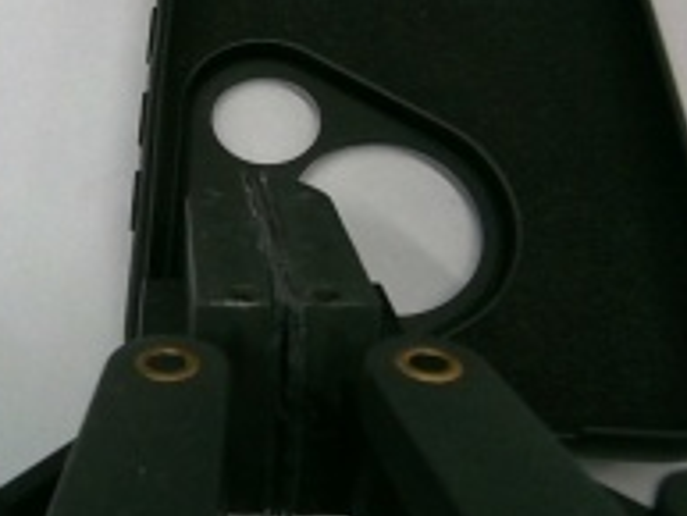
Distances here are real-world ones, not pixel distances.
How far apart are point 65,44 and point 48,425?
0.065 m

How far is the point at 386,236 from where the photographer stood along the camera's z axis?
0.366 feet

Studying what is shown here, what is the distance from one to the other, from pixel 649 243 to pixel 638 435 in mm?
27

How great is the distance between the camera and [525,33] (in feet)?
0.430

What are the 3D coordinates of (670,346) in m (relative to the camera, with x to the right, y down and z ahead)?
(0.042, 0.011, 0.112)

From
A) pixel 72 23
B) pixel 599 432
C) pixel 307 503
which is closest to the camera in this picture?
pixel 307 503

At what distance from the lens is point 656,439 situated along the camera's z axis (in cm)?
10.6

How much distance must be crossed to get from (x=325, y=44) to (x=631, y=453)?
7.1 cm

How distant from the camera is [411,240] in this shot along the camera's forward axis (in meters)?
0.112

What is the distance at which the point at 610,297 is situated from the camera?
113mm

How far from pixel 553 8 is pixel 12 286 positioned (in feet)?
0.322

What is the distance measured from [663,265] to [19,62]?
0.339 feet

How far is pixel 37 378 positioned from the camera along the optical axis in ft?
0.340

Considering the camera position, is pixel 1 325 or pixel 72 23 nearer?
pixel 1 325

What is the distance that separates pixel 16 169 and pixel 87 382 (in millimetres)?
37

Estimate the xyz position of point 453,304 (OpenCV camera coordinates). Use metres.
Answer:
(0.014, 0.006, 0.109)

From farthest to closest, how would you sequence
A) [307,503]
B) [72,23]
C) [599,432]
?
1. [72,23]
2. [599,432]
3. [307,503]

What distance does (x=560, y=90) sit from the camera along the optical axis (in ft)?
0.415

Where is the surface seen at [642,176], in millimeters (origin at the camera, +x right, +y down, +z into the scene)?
(42, -12, 121)

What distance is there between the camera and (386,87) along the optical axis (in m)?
0.122

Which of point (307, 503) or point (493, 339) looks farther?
point (493, 339)

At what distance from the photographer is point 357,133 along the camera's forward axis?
118mm
